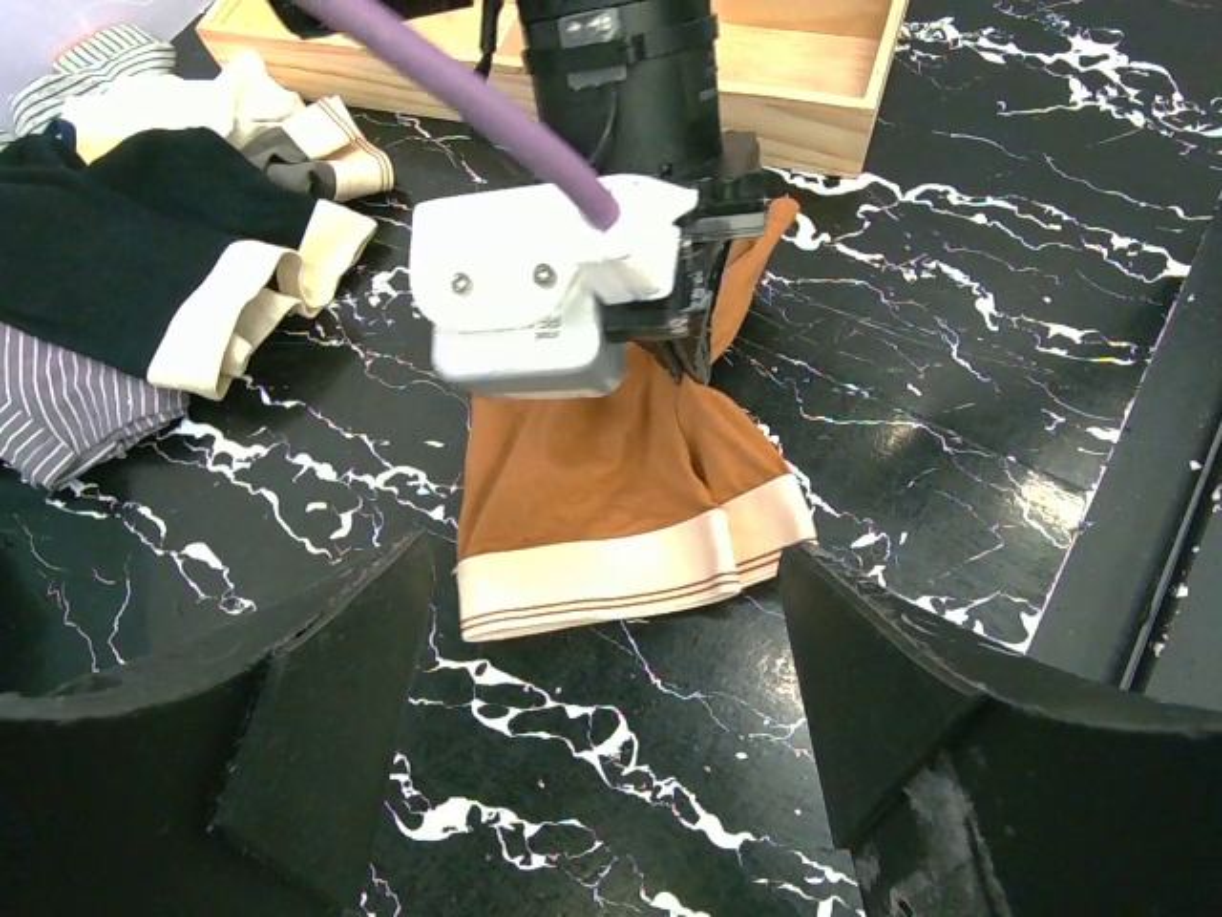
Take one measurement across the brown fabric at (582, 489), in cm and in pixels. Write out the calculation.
True span: about 14.7 cm
Edge pixels: (463, 508), (782, 459)
Span in pixels = sqrt((782 - 463)^2 + (508 - 459)^2) = 323 px
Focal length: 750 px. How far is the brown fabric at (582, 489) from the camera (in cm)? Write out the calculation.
Depth = focal length * true span / span in pixels = 750 * 14.7 / 323 = 34.1 cm
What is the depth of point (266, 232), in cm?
43.2
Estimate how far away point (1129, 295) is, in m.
0.370
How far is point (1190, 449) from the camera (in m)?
0.337
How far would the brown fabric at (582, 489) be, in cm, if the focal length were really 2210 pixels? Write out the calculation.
Depth = focal length * true span / span in pixels = 2210 * 14.7 / 323 = 100.6 cm
